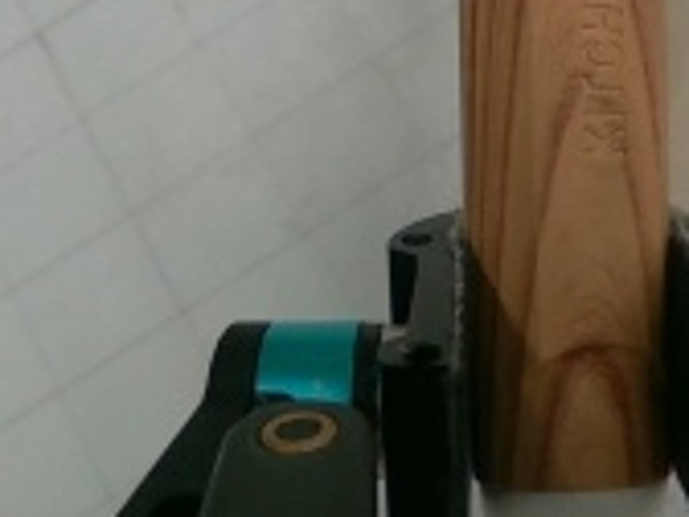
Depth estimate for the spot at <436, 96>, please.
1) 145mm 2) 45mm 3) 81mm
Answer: 1
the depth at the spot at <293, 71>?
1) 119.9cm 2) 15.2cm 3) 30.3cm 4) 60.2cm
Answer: 2
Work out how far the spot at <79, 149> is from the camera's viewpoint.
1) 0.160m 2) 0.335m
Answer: 1
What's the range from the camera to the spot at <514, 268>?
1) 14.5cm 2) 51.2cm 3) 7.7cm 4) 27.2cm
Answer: 3
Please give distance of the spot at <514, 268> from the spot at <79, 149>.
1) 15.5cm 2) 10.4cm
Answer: 2
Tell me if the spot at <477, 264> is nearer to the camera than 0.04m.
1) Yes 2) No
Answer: 2
